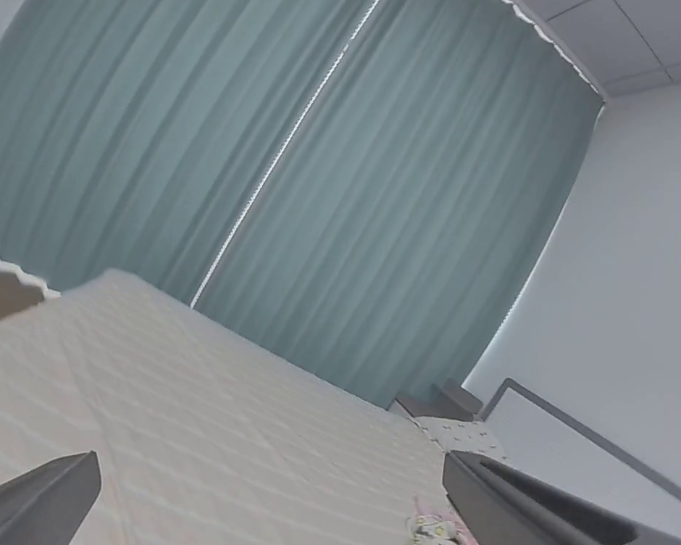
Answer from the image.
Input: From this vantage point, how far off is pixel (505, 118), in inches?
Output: 84.1 inches.
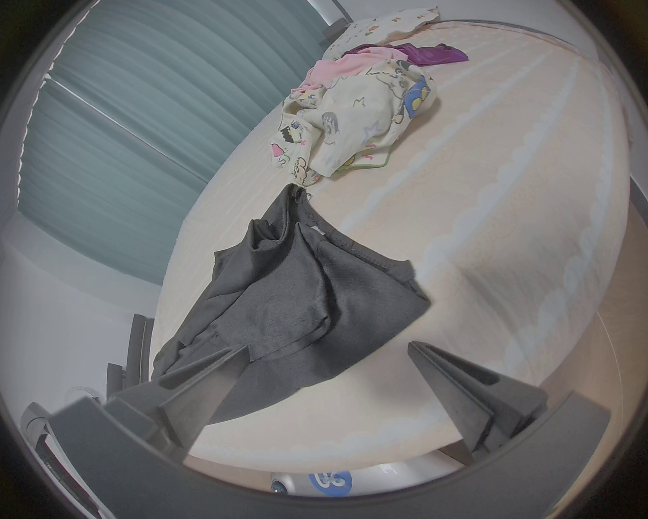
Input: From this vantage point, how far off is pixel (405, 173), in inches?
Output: 5.6 inches.
